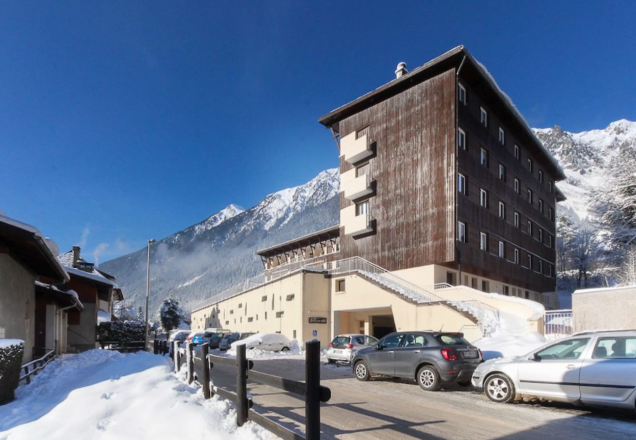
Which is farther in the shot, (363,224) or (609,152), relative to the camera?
(609,152)

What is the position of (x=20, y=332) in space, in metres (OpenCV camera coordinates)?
(-8.59, 3.24, 13.33)

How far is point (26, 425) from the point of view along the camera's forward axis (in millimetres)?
6690

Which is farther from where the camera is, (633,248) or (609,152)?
(609,152)

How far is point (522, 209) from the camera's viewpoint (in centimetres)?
4031

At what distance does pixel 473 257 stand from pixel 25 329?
25.9 meters

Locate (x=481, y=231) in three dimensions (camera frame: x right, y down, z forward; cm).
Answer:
(1169, 84, 3282)

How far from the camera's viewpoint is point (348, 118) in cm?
3896

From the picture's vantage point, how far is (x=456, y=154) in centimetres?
2970

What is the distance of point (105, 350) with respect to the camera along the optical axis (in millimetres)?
23901

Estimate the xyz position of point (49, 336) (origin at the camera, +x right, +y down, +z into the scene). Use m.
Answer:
(-12.51, 5.45, 21.55)

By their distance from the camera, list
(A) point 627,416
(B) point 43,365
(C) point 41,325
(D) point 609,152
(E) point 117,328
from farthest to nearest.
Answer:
(D) point 609,152 → (E) point 117,328 → (C) point 41,325 → (B) point 43,365 → (A) point 627,416

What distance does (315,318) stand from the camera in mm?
32533

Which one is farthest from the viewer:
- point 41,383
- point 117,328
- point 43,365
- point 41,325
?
point 117,328

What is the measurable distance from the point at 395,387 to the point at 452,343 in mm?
1964

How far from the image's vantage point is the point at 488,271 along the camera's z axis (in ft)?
110

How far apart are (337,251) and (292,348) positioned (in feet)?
50.9

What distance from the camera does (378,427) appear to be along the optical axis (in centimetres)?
737

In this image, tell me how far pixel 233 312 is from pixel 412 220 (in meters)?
22.3

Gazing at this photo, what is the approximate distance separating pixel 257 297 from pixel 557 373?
107 ft

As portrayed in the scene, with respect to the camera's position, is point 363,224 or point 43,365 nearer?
point 43,365

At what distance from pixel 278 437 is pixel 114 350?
83.4ft

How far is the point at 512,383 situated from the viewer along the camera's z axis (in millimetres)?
9667
